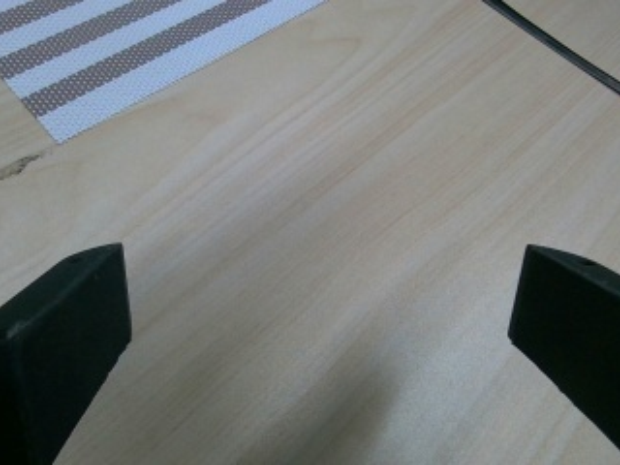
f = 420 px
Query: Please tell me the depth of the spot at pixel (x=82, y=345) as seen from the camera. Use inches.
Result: 2.7
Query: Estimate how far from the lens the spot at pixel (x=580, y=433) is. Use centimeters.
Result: 13.5
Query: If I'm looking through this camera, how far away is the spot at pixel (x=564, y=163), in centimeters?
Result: 18.5
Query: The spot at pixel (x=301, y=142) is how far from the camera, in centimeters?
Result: 16.4
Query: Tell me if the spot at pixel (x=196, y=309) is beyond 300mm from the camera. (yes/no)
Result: No
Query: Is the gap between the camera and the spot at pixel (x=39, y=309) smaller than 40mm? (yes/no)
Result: No
